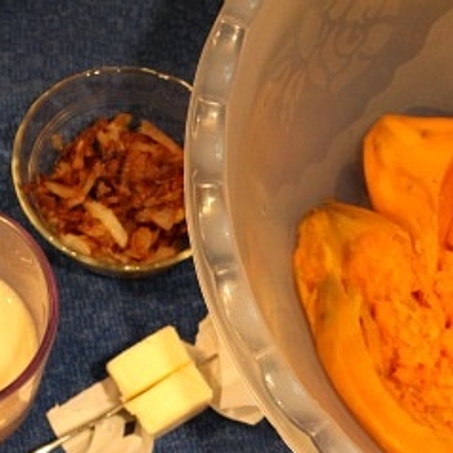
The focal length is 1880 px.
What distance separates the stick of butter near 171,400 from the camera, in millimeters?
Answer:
708 millimeters
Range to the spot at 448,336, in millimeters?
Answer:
700 millimeters
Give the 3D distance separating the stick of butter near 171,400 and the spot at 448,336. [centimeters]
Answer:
11 centimeters
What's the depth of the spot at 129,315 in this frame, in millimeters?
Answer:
736 millimeters
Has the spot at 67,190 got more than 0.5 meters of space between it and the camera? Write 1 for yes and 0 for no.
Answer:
1
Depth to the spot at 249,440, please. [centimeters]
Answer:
73 centimeters
